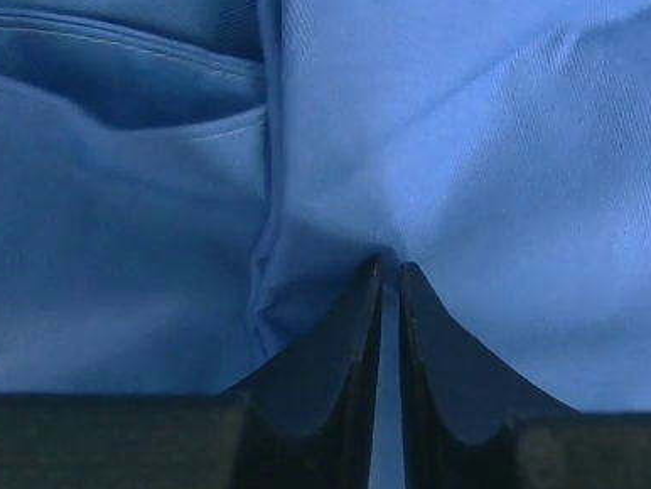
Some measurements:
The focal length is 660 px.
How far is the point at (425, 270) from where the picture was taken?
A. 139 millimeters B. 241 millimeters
A
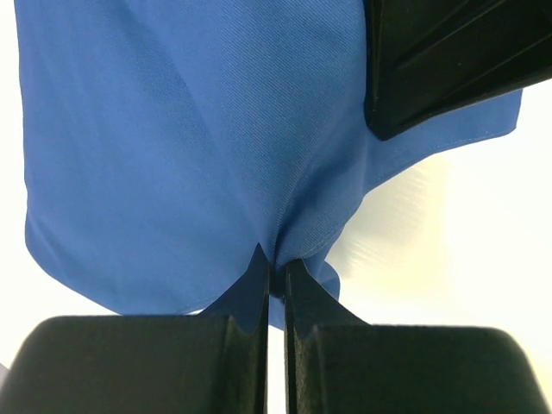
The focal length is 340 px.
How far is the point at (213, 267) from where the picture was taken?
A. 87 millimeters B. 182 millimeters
B
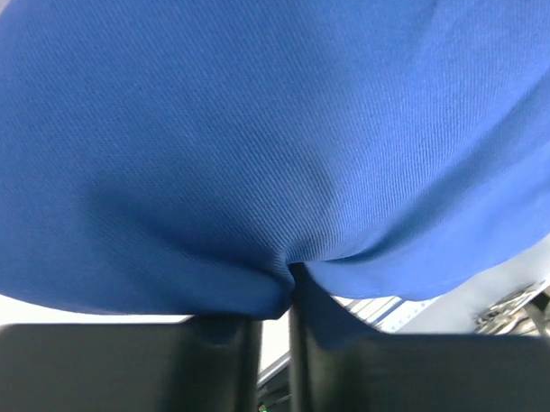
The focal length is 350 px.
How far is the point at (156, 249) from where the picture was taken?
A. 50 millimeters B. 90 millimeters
B
